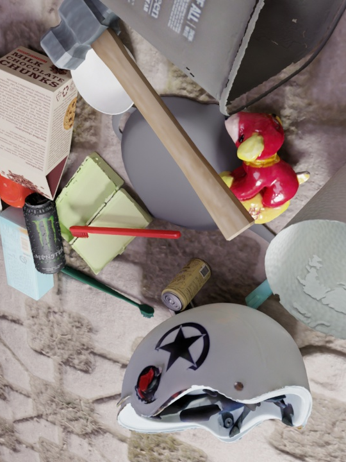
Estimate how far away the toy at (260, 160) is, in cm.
65.8
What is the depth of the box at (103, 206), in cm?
90.6
